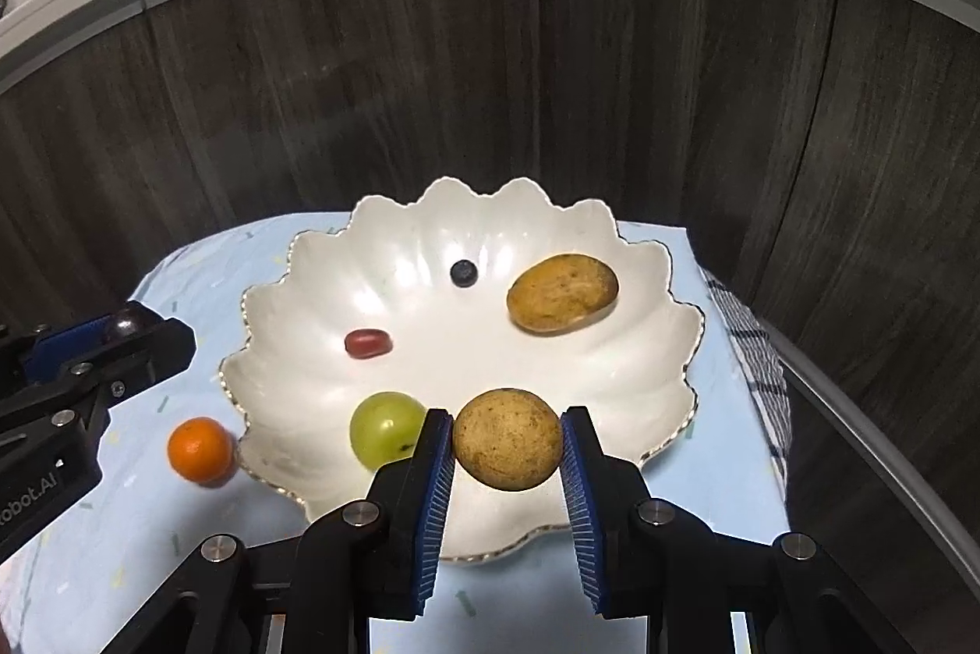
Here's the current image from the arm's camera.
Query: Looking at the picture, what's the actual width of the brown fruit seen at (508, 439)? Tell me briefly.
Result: The brown fruit seen at (508, 439) is roughly 2.6 cm across.
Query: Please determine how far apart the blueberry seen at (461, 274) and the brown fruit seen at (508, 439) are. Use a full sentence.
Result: The distance separating the blueberry seen at (461, 274) and the brown fruit seen at (508, 439) is roughly 26.9 cm.
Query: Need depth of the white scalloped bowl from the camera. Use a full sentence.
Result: The distance between the lens and the white scalloped bowl is 36.6 cm.
